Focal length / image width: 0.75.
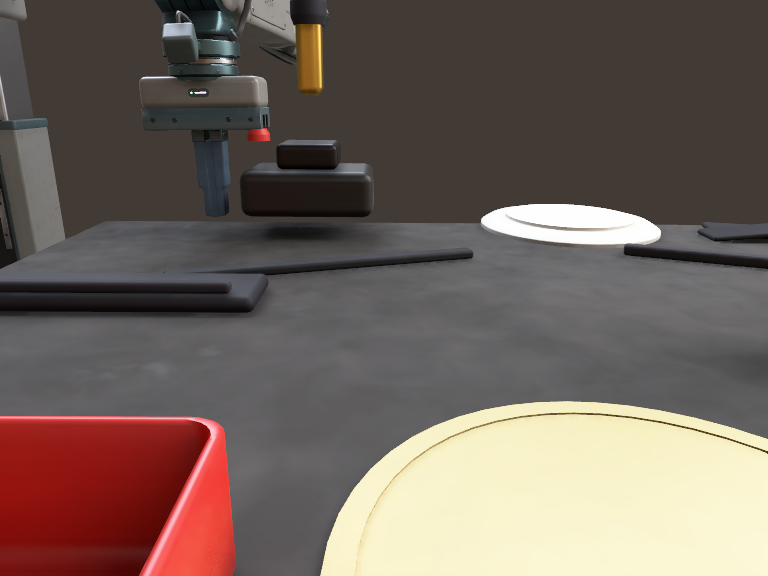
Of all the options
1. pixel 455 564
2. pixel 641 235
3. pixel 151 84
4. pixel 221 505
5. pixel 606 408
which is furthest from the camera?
pixel 641 235

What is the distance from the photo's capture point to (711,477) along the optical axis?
0.221 metres

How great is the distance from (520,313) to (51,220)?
43.41 inches

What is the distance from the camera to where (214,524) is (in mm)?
150

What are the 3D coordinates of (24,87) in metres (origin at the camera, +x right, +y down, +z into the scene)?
(-0.680, -0.379, 1.106)

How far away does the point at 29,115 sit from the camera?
1122 mm

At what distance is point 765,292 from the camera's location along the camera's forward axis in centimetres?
43.6

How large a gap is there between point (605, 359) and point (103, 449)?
25.5 centimetres

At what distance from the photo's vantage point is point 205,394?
281mm

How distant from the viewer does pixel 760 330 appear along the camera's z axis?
1.195 ft

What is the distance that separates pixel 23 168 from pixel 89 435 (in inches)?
44.04

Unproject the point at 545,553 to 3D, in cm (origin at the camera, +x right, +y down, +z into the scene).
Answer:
(5.1, 8.3, 18.3)

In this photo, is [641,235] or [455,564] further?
[641,235]

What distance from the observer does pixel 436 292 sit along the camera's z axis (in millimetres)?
430

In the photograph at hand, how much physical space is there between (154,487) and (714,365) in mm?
286

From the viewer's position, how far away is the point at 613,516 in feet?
0.655

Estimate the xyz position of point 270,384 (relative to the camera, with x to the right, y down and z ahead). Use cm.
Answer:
(-5.7, 4.8, 29.1)

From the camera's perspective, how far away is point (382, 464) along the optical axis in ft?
0.739

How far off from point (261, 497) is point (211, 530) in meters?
0.064

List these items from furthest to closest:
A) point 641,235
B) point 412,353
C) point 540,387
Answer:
point 641,235, point 412,353, point 540,387

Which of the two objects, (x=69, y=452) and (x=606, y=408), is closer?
(x=69, y=452)

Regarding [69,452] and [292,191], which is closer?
[69,452]

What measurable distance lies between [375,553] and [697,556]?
0.330ft
